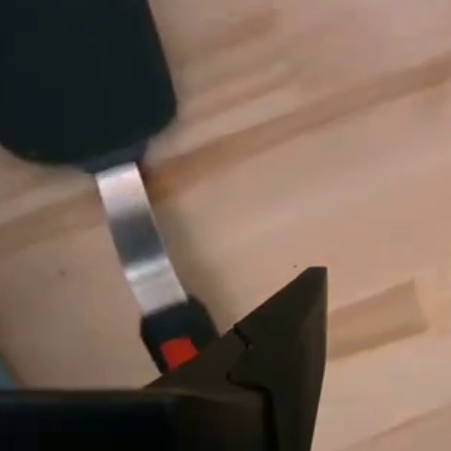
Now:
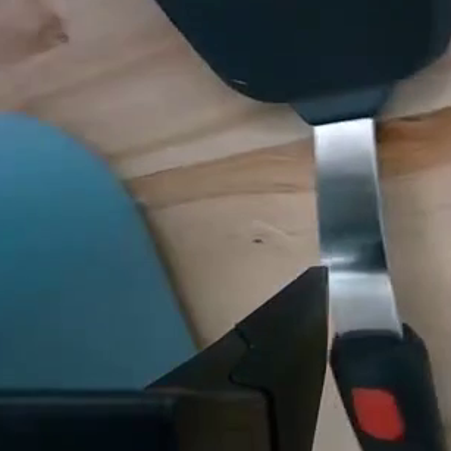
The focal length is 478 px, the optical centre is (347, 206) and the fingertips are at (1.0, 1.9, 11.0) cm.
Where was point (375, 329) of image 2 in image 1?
[171, 303]
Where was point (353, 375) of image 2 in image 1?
[158, 335]
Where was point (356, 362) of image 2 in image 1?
[159, 326]
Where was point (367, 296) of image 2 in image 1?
[161, 282]
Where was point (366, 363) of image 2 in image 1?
[166, 325]
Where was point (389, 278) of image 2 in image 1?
[173, 268]
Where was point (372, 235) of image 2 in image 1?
[155, 243]
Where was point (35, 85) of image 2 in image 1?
out of view
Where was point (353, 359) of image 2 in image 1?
[157, 325]
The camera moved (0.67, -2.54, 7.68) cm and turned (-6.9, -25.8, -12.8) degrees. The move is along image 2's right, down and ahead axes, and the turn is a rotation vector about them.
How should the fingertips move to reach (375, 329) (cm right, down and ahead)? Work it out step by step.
In image 1: (171, 303)
Lens distortion: small
With the camera's turn undone = (171, 303) rotated by (6.9, 25.8, 12.8) degrees = (384, 225)
Disparity in y = 225 − 329 = -104 px
Pixels from centre = 225 − 206 = 19 px
Depth = (focal length × move down − pixels from centre × move ahead) ÷ disparity = (478 × (-2.54) − 19 × 7.68) ÷ (-104) = (-1214.12 − 145.92) ÷ (-104) = -1360.04 ÷ (-104) = 13.1 cm
Right of the camera = (x − centre x) × depth ÷ focal length = (375 − 347) × 13.1 ÷ 478 = 0.8 cm
Down from the camera = (y − centre y) × depth ÷ focal length = (329 − 206) × 13.1 ÷ 478 = 3.4 cm
From the fingertips = (right, down, depth) − fingertips = (0.8, 3.4, 13.1) − (1.0, 1.9, 11.0) = (-0.2, 1.5, 2.1) cm
Between the fingers? no
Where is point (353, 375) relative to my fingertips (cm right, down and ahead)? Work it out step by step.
In image 1: (158, 335)
Lens distortion: small
With the camera's turn undone = (158, 335) rotated by (6.9, 25.8, 12.8) degrees = (367, 250)
Disparity in y = 250 − 375 = -125 px
Pixels from centre = 250 − 206 = 44 px
Depth = (focal length × move down − pixels from centre × move ahead) ÷ disparity = (478 × (-2.54) − 44 × 7.68) ÷ (-125) = (-1214.12 − 337.92) ÷ (-125) = -1552.04 ÷ (-125) = 12.4 cm
Right of the camera = (x − centre x) × depth ÷ focal length = (353 − 347) × 12.4 ÷ 478 = 0.2 cm
Down from the camera = (y − centre y) × depth ÷ focal length = (375 − 206) × 12.4 ÷ 478 = 4.4 cm
From the fingertips = (right, down, depth) − fingertips = (0.2, 4.4, 12.4) − (1.0, 1.9, 11.0) = (-0.8, 2.5, 1.4) cm
Between the fingers? no
